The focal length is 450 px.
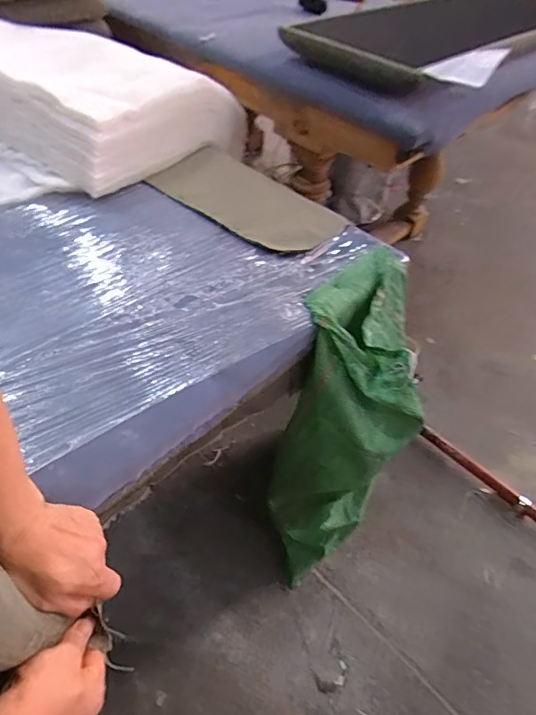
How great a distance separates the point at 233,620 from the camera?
0.98 metres

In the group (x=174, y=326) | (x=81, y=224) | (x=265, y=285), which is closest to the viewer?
(x=174, y=326)

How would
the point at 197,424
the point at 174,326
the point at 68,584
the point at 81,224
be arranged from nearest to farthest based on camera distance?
the point at 68,584 → the point at 197,424 → the point at 174,326 → the point at 81,224

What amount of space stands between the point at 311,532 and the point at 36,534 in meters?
0.69

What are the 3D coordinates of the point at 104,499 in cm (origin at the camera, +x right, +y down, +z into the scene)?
(-18.7, 16.3, 51.2)

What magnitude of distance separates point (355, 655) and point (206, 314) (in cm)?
80.0

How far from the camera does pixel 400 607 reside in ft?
3.36

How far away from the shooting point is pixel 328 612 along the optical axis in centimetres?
100.9

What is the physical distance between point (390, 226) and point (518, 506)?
1.26 m

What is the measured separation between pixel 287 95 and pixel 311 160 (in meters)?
0.17

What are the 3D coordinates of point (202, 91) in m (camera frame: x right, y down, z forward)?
(-0.148, -0.606, 1.019)

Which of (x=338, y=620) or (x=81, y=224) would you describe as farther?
(x=338, y=620)

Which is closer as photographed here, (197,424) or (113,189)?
(197,424)

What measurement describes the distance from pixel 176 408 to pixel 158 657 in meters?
0.67

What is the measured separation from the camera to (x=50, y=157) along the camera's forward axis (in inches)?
34.02

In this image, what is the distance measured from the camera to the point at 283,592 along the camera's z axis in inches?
40.20

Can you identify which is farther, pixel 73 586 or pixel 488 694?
pixel 488 694

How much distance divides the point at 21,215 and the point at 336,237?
59.4 cm

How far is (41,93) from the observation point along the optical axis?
84.2cm

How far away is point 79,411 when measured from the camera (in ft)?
1.87

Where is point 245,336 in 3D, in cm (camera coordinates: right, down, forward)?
(-3.4, -3.1, 66.8)

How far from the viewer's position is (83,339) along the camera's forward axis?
64.7 centimetres

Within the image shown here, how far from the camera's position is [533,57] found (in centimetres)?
119.1
